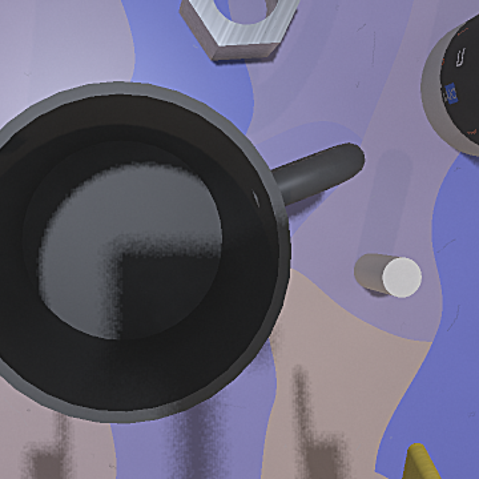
Break down the path from the hand to the surface at x=474, y=29 into its three gripper-frame parts. I need it in inches.
Answer:
4.1 inches to the right, 2.6 inches up and 5.4 inches forward
Report the depth value at the mug. I need it in inches.
Answer:
about 9.1 inches
What is the projected distance from the fingertips to the cap along the approach direction (inches)?
Answer:
about 4.1 inches
